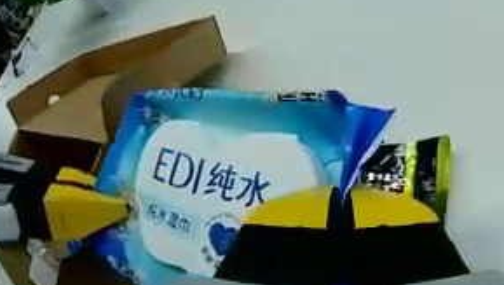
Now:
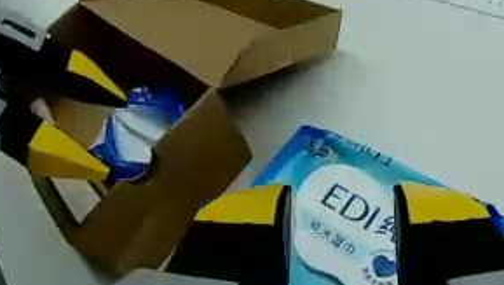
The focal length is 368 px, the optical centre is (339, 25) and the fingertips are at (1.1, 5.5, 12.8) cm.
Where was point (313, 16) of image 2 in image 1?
[180, 36]
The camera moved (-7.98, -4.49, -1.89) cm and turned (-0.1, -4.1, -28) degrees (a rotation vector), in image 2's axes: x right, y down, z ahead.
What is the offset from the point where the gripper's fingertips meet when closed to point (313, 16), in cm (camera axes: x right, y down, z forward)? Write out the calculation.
In image 1: (180, 36)
Lens distortion: too large to triangulate
Depth by eye ≈ 37.7 cm
Right of the camera = (x - centre x) * depth / focal length = (313 - 339) * 37.7 / 368 = -2.7 cm
Down from the camera = (y - centre y) * depth / focal length = (16 - 25) * 37.7 / 368 = -0.9 cm
Offset = (right, down, depth) - fingertips = (-2.7, -0.9, 37.7) - (1.1, 5.5, 12.8) = (-3.8, -6.4, 24.9) cm
Would closing now pinch that exact spot? no
